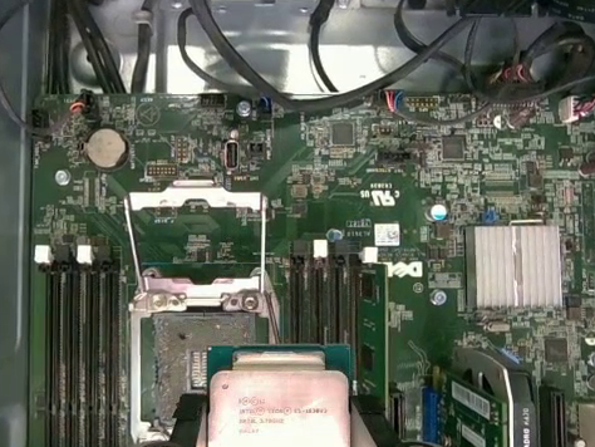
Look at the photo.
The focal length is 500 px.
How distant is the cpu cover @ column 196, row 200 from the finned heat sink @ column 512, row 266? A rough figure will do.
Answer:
Around 16 cm.
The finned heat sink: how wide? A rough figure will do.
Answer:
Roughly 5 cm.
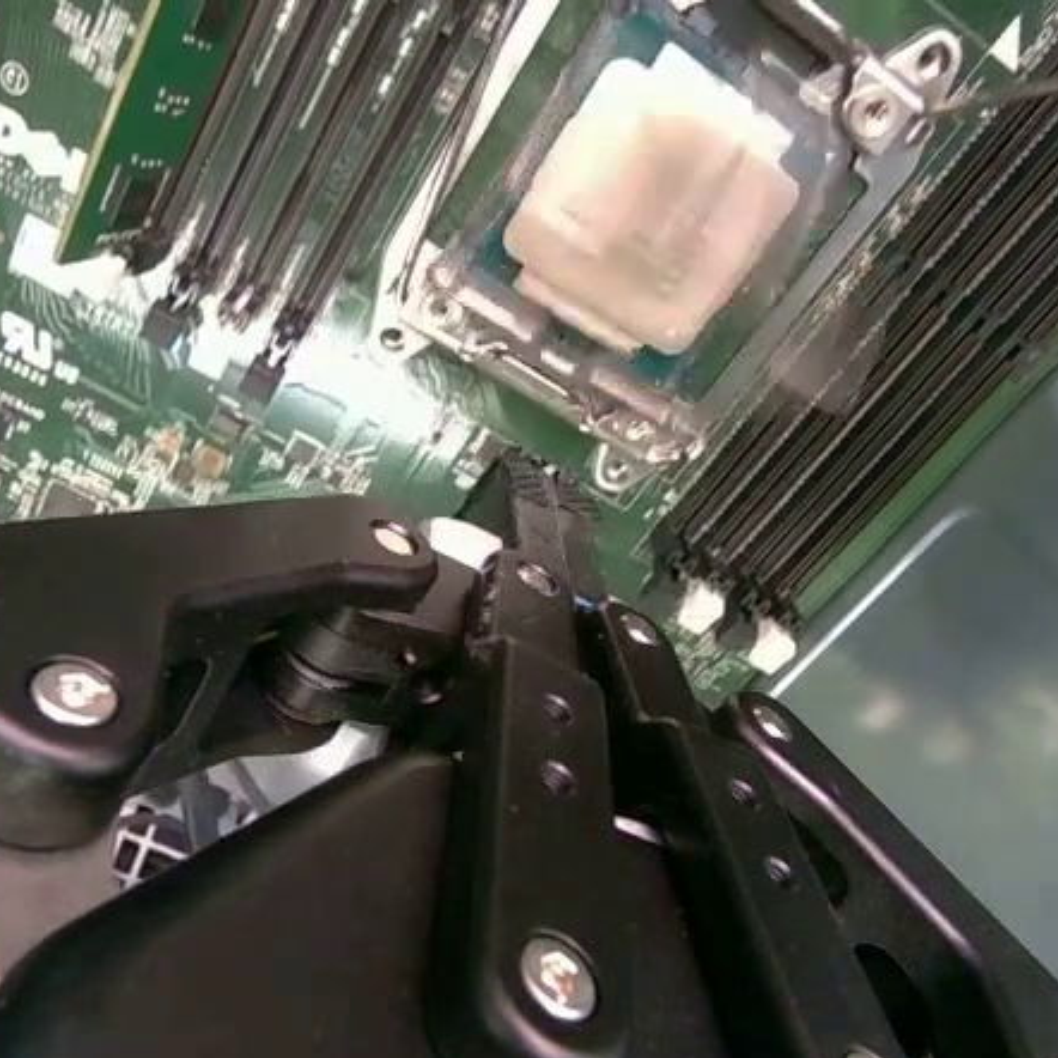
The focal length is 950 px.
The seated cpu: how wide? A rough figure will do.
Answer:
Roughly 4 cm.
